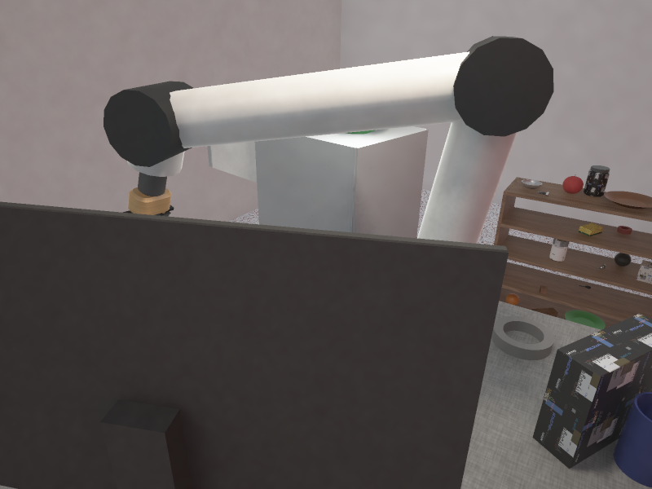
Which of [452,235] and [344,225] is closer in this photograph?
[452,235]

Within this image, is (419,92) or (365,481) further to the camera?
(419,92)

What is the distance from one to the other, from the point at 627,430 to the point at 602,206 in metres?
1.570

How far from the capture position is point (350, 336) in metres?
0.319

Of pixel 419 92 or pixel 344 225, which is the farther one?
pixel 344 225

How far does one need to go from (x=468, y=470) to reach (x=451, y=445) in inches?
14.59

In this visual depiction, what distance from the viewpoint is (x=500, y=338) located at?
897 mm

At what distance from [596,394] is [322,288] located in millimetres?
489

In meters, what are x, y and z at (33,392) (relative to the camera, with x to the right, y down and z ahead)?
(-0.257, 0.130, 0.407)

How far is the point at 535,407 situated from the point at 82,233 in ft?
2.402

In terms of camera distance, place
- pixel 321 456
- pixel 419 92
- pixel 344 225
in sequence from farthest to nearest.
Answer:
pixel 344 225 > pixel 419 92 > pixel 321 456

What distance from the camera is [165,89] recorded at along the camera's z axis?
2.181ft

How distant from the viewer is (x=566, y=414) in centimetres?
64.5

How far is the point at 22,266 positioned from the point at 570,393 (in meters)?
0.656

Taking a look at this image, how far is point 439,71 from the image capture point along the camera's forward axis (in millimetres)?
551

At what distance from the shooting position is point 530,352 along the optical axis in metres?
0.867

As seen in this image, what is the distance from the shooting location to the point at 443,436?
0.342 metres

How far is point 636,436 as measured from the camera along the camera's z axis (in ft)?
2.058

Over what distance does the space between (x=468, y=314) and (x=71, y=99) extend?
2783 mm

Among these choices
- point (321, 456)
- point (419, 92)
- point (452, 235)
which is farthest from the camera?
point (452, 235)

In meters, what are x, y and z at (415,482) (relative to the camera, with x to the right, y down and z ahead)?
(0.071, 0.188, 0.367)

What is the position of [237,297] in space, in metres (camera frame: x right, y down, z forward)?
(-0.062, 0.037, 0.323)

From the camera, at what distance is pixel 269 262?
306mm
